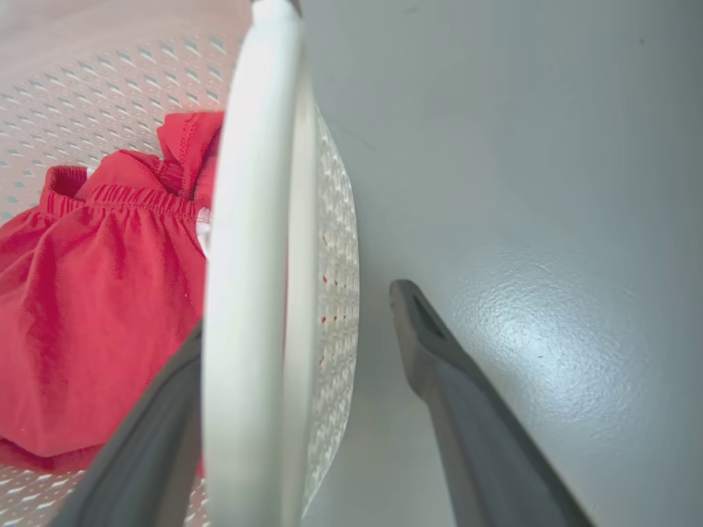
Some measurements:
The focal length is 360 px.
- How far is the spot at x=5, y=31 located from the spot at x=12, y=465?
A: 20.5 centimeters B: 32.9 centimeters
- A
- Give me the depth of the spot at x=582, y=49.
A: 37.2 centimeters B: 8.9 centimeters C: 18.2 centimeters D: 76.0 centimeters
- C
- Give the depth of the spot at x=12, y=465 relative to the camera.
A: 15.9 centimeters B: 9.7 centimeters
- A
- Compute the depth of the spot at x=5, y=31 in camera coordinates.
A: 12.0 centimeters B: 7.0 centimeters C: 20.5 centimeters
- A
